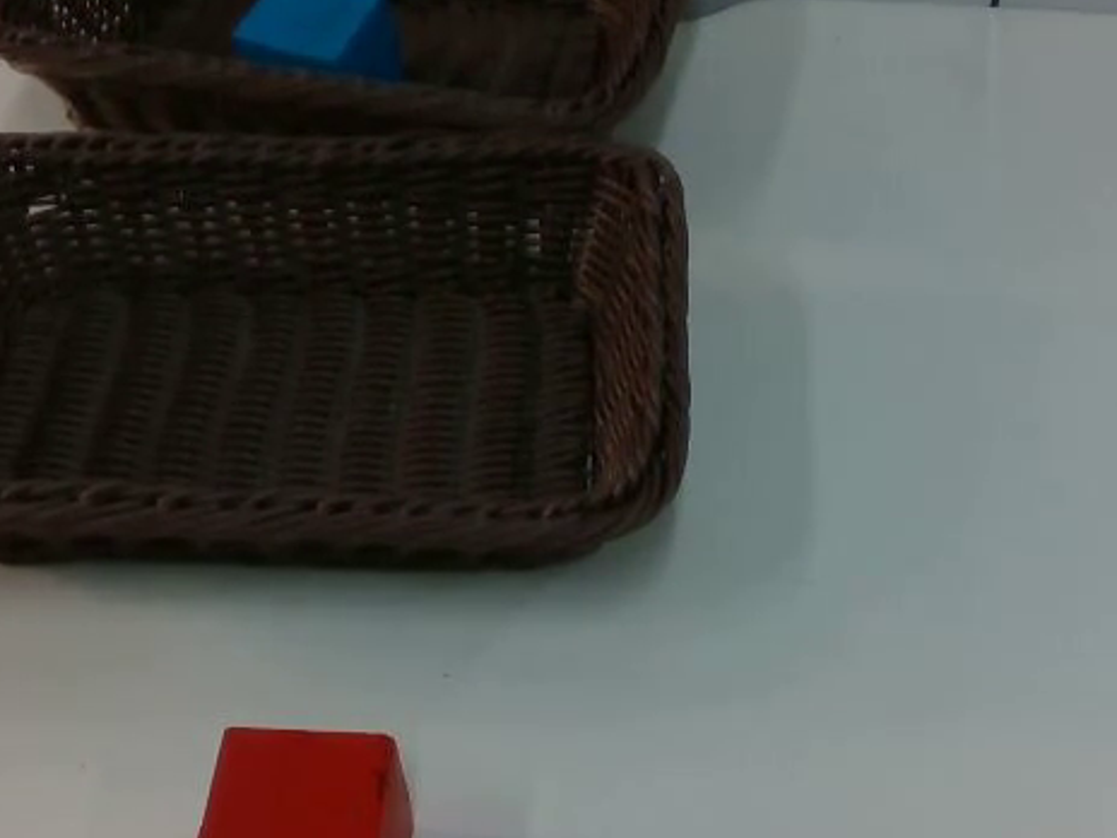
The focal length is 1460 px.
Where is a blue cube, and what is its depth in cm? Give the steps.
Location: (323, 22)
Opposite edges: (251, 12), (395, 29)
Apparent size = √((395 - 251)² + (29 - 12)²) = 145 px
Physical size ≈ 5.9 cm
Depth = focal length × physical size / apparent size = 1460 × 5.9 / 145 = 59.4 cm
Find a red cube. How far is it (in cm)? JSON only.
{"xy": [306, 824], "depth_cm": 38.2}
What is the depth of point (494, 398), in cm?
53.5
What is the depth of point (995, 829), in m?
0.43
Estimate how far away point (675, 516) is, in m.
0.51
